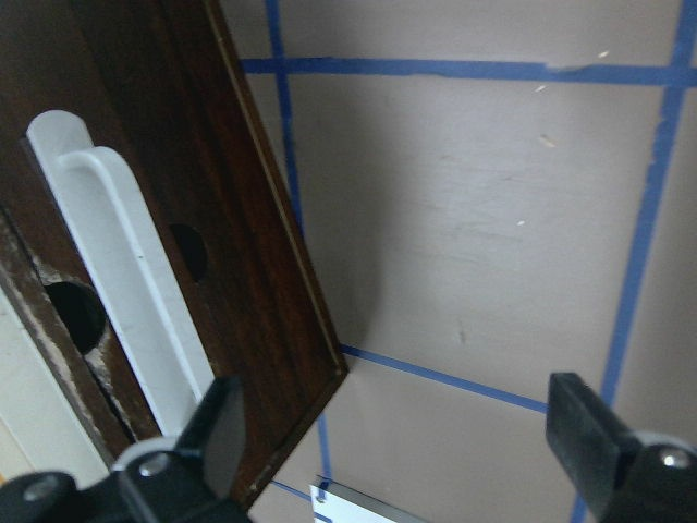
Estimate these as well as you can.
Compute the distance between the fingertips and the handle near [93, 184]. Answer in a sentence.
The gap from the gripper tips to the handle is around 18.2 cm.
